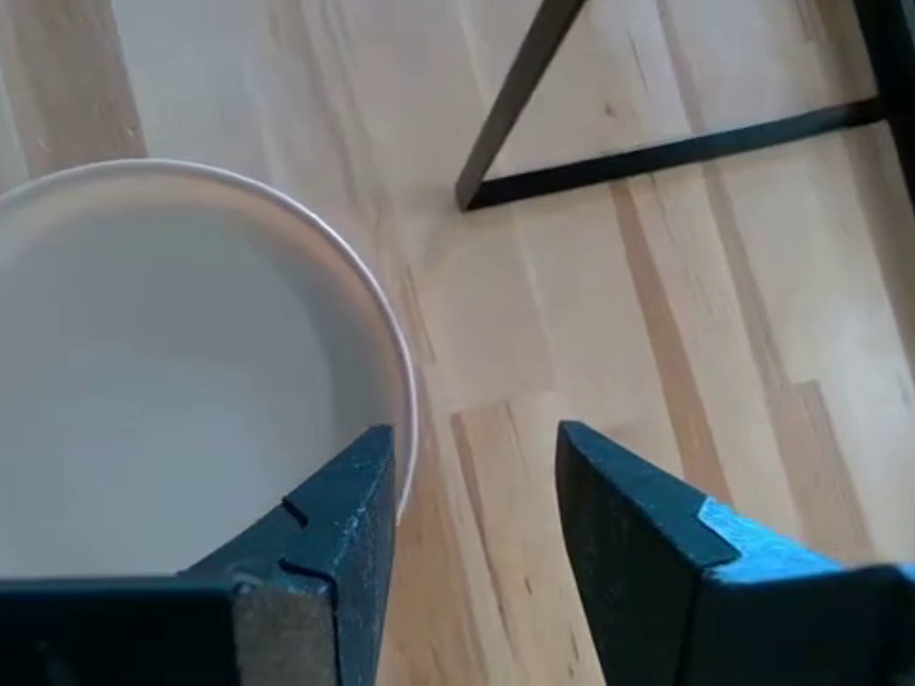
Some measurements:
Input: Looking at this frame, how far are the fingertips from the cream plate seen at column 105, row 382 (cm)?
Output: It's 17.5 cm.
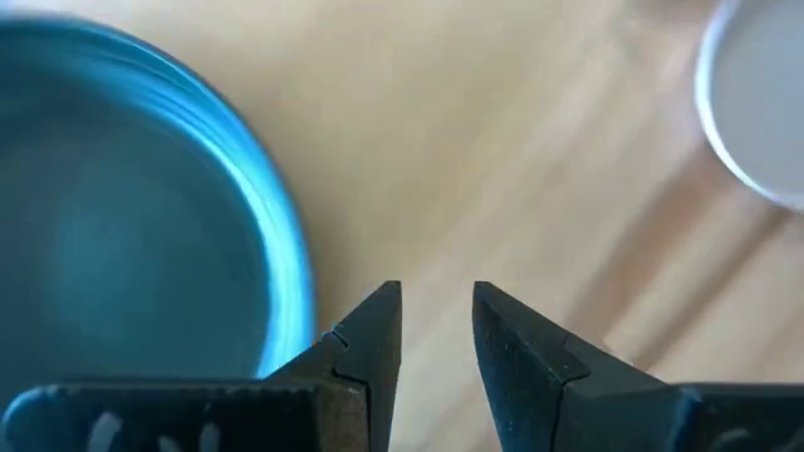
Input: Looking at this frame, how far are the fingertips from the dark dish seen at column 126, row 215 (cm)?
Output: It's 29.3 cm.
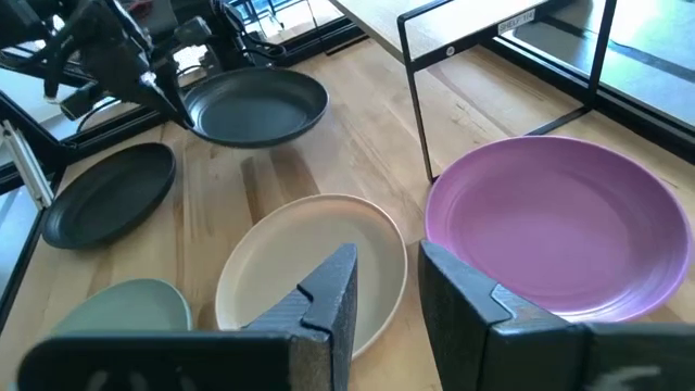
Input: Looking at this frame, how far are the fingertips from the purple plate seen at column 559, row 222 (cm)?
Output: It's 26.6 cm.
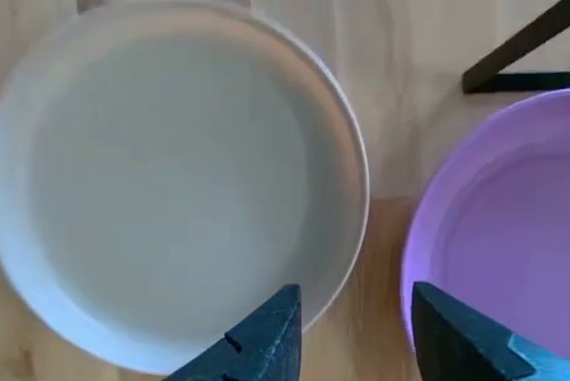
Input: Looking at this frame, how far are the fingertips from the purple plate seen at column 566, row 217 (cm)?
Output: It's 18.7 cm.
